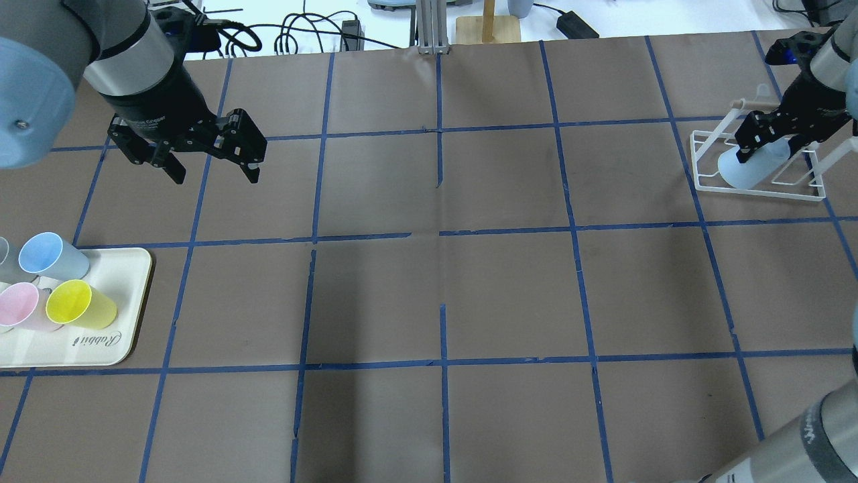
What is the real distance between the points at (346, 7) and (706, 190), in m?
0.996
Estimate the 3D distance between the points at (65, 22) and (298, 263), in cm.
60.6
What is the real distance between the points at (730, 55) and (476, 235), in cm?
70.9
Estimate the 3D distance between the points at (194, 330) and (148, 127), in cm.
50.1
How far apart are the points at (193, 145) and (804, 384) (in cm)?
93.6
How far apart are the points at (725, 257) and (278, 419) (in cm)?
82.0
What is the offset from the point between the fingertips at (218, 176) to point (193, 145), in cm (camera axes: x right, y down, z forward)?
1.2, -2.1, -8.3
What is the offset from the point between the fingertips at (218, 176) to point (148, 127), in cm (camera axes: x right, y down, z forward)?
-0.3, -2.7, -13.6
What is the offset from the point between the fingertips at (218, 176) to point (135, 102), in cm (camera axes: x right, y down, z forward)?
-0.3, -4.3, -15.6
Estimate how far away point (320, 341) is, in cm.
81.3
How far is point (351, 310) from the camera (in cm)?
83.2
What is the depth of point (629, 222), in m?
0.872
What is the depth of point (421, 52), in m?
1.057
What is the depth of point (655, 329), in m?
0.794
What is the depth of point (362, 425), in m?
0.749
